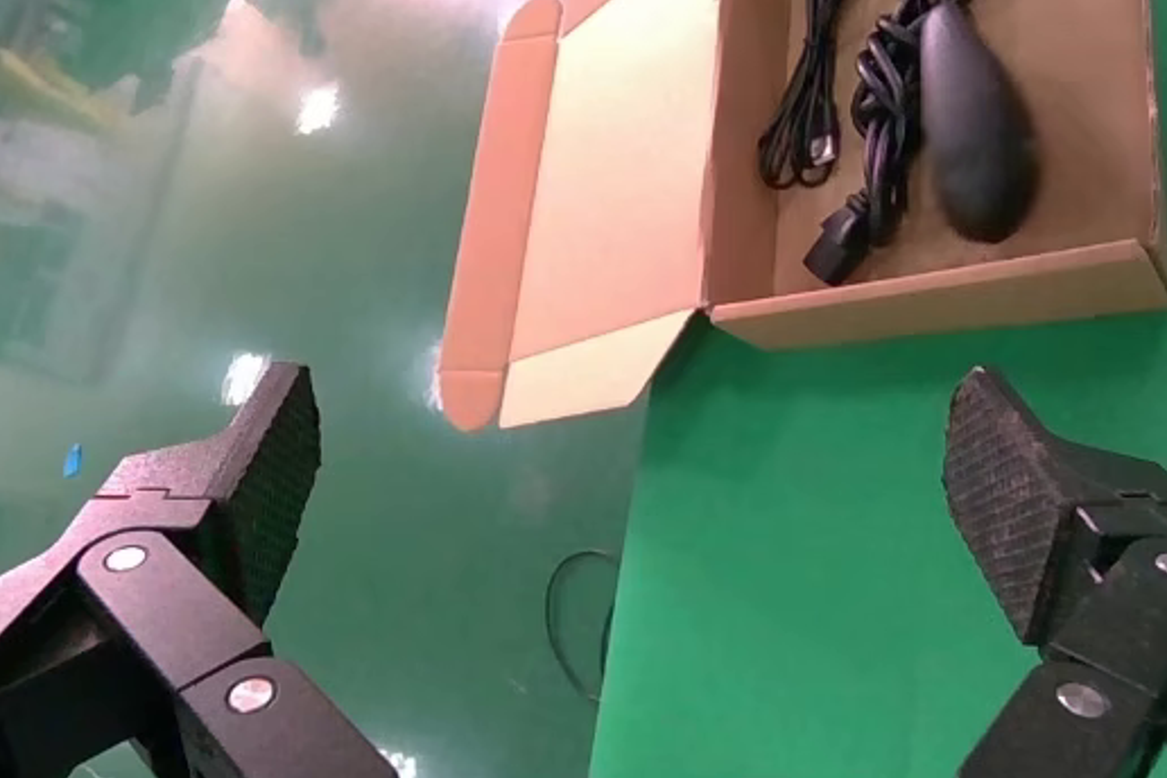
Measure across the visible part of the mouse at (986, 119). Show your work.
Physical size ≈ 4.3 cm
Edges: (923, 128), (1029, 114)
Size in pixels = √((1029 − 923)² + (128 − 114)²) = 107 px
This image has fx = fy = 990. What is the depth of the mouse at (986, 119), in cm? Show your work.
Distance from the camera = focal length × physical size / size in pixels = 990 × 4.3 / 107 = 39.8 cm
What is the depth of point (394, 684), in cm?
153.5
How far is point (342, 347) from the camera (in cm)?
186.7
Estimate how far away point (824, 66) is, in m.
0.51
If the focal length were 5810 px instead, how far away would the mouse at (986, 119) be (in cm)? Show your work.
Distance from the camera = focal length × physical size / size in pixels = 5810 × 4.3 / 107 = 233.5 cm
